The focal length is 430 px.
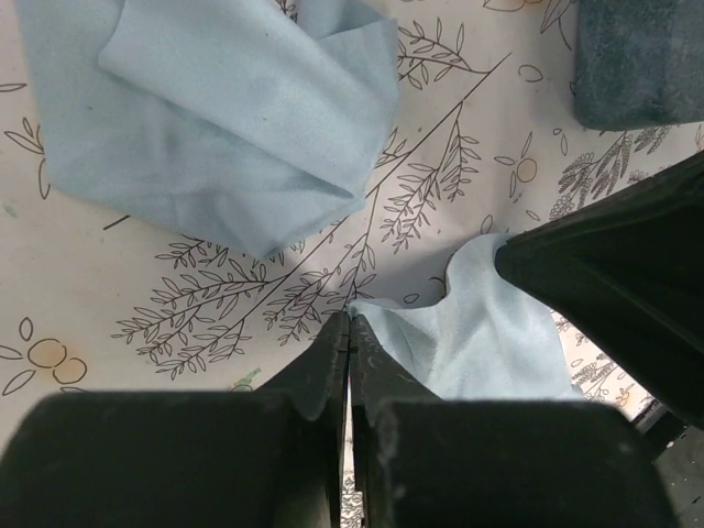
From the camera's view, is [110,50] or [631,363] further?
[631,363]

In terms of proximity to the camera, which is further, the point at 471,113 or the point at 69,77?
the point at 471,113

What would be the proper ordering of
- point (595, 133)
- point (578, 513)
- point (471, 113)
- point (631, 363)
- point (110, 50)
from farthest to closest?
point (595, 133)
point (471, 113)
point (631, 363)
point (110, 50)
point (578, 513)

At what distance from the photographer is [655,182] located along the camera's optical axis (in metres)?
0.112

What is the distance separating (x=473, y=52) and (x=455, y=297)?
0.278 feet

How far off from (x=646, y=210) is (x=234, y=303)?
0.384ft

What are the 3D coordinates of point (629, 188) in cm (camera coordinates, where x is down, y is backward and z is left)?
(-2.3, -12.1, -7.9)

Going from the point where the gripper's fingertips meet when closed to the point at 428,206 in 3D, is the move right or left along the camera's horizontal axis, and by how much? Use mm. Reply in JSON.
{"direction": "right", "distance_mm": 28}

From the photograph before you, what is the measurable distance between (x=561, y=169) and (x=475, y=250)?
0.048 meters

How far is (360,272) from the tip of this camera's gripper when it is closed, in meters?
0.018

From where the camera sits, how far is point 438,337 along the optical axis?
156 millimetres

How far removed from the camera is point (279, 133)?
0.377 ft

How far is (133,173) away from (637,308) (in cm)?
14.6

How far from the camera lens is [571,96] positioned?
158 millimetres

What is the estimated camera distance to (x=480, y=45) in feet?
0.460

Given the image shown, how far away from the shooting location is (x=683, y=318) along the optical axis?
0.351ft

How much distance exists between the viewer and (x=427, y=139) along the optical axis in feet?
0.470

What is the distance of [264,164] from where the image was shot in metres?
0.117

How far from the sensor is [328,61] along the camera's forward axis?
4.37 inches

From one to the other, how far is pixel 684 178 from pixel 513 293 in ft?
0.268

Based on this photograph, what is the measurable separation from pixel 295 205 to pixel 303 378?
53 millimetres

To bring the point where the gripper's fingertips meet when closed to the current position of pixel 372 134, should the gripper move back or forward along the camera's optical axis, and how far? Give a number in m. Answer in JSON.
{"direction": "back", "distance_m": 0.027}

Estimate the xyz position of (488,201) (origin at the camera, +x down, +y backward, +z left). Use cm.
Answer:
(-2.5, -15.9, -5.0)

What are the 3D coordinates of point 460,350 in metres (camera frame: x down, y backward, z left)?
(0.032, -0.166, -0.041)

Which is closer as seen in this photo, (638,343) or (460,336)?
(638,343)

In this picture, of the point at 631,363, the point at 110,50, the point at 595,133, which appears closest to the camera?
the point at 110,50

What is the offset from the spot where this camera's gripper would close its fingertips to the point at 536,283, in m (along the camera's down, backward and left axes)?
(-0.014, 0.000, -0.066)
